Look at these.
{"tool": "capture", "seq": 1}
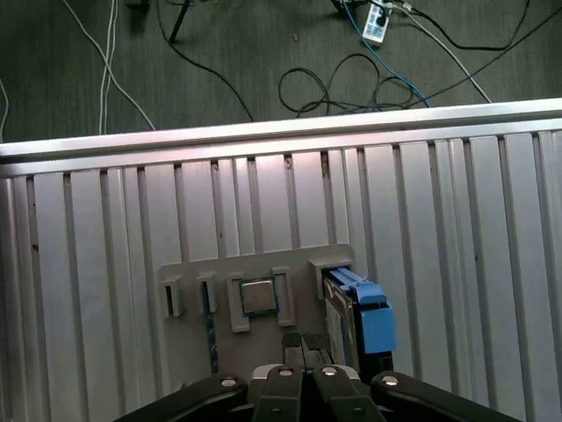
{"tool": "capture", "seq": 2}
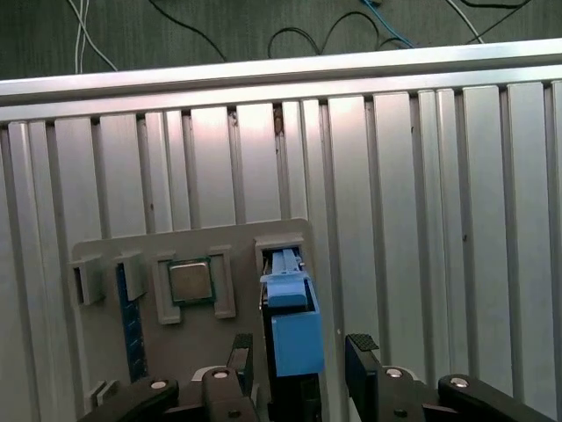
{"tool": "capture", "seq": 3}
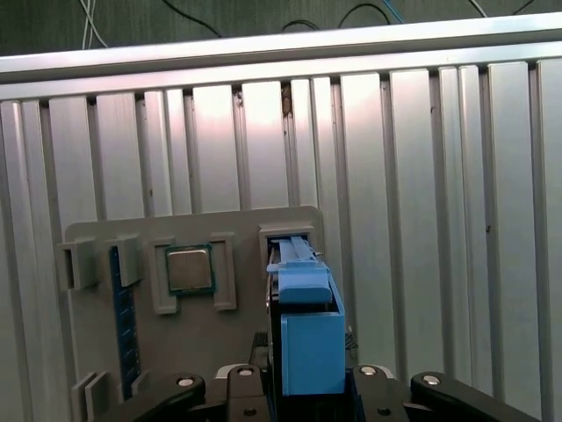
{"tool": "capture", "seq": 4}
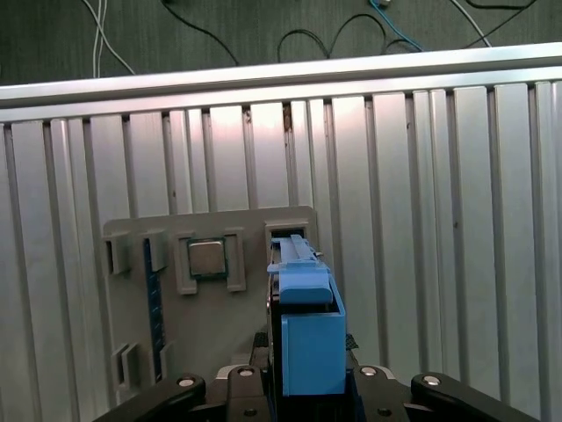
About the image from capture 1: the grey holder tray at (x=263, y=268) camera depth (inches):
14.4
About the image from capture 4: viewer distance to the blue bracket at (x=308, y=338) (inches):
4.4
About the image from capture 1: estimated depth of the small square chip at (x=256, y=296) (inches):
13.9
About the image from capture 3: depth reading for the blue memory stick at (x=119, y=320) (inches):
10.2
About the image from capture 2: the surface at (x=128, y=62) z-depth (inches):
44.2
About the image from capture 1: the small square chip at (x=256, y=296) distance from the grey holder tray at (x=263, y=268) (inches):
1.2
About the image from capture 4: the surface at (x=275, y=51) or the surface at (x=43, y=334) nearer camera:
surface at (x=43, y=334)
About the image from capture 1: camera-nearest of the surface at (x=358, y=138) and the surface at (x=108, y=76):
surface at (x=358, y=138)
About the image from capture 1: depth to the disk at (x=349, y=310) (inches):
9.1
